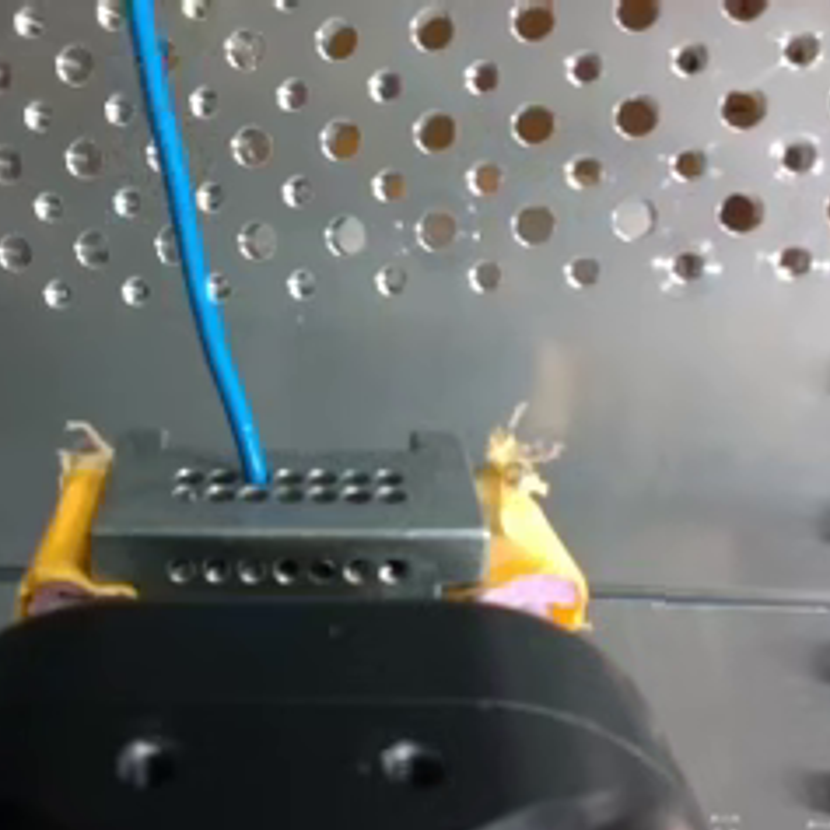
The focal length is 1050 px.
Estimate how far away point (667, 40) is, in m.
0.207
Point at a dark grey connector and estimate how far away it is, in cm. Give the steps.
Location: (281, 541)
Opposite edges: (99, 516), (481, 516)
Size in the image = 481 - 99 = 382 px
Physical size: about 4.1 cm
Distance = focal length * physical size / size in the image = 1050 * 4.1 / 382 = 11.3 cm
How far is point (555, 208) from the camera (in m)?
0.218
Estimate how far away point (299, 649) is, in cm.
8.1
